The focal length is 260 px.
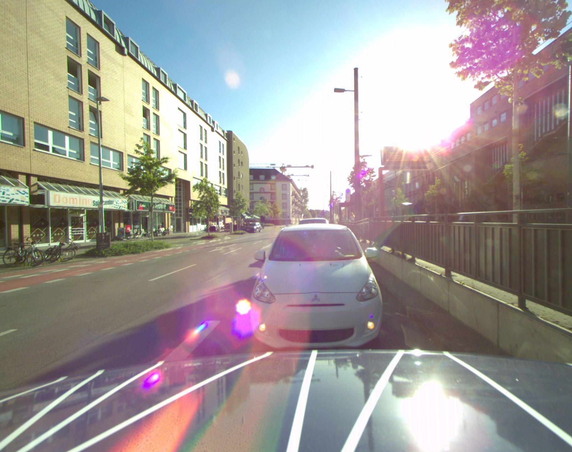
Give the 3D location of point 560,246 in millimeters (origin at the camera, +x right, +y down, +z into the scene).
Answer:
(2265, 171, 1847)

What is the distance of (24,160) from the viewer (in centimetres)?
1721

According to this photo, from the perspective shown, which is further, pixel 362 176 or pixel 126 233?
pixel 126 233

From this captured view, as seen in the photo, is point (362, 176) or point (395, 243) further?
point (362, 176)

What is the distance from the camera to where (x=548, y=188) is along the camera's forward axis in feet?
85.9

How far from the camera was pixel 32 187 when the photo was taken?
17875 mm

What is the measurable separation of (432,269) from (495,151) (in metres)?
46.1

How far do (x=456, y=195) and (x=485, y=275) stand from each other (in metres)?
50.4

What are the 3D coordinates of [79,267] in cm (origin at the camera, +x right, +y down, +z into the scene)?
(-889, 179, 1242)

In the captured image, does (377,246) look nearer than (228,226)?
Yes

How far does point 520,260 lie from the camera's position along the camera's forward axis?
223cm

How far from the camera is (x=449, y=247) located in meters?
3.52

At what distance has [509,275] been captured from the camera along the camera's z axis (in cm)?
235

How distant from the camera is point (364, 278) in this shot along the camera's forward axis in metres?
3.23

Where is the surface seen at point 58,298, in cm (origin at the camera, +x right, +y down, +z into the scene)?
(-539, 175, 691)

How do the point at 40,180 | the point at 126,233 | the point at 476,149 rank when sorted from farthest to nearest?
the point at 476,149 > the point at 126,233 > the point at 40,180

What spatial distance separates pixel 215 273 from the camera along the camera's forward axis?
351 inches

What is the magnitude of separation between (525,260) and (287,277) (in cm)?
255

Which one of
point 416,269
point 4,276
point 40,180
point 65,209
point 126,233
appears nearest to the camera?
point 416,269

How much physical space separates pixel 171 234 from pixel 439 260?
33.9 m

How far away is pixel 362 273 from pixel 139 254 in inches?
642

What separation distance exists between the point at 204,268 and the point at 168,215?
2562cm

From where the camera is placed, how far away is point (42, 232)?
19.2 metres
